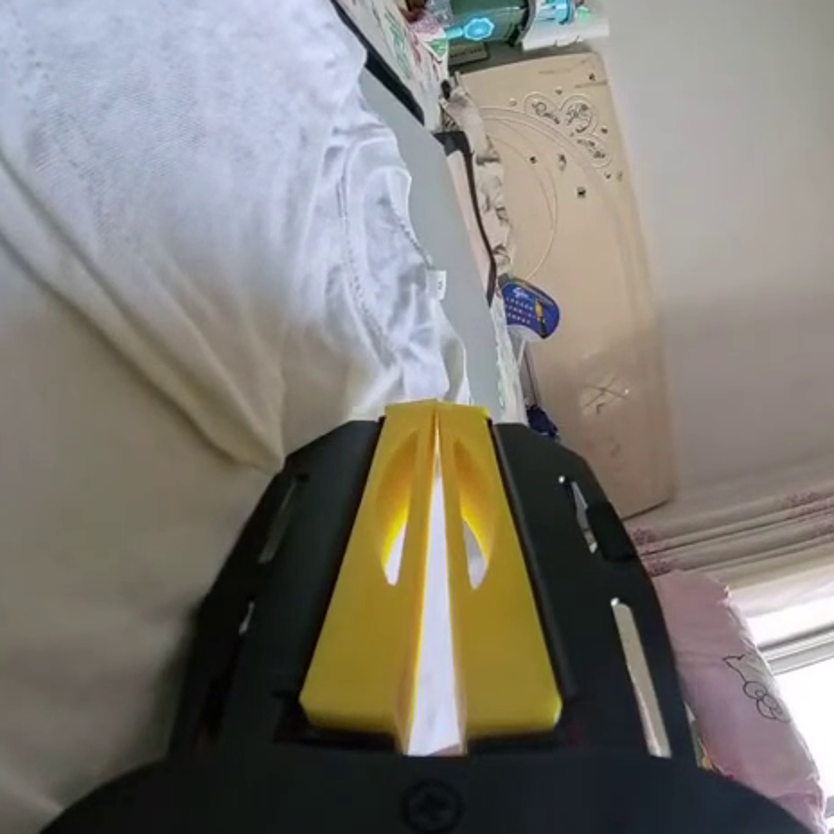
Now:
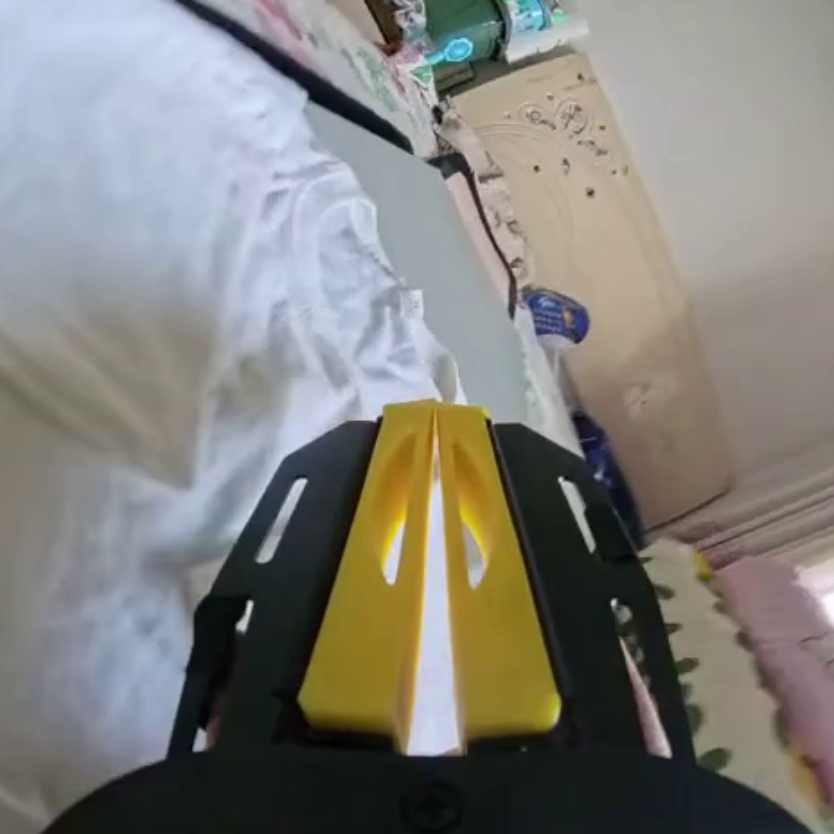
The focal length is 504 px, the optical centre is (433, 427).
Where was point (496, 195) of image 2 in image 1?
[491, 179]
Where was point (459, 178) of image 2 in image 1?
[458, 157]
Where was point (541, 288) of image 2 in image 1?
[518, 278]
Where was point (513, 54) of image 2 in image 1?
[529, 43]
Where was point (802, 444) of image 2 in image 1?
[744, 469]
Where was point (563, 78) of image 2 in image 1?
[575, 75]
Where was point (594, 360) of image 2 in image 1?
[556, 357]
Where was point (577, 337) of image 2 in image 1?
[545, 331]
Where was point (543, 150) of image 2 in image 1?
[543, 142]
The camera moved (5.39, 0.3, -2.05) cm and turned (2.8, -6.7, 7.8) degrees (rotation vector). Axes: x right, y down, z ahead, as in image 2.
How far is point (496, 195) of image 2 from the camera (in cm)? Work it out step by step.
In image 1: (491, 179)
Lens distortion: too large to triangulate
Depth ≈ 173.8 cm
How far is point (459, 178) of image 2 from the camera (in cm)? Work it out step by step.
In image 1: (458, 157)
Lens distortion: too large to triangulate
Depth ≈ 139.7 cm
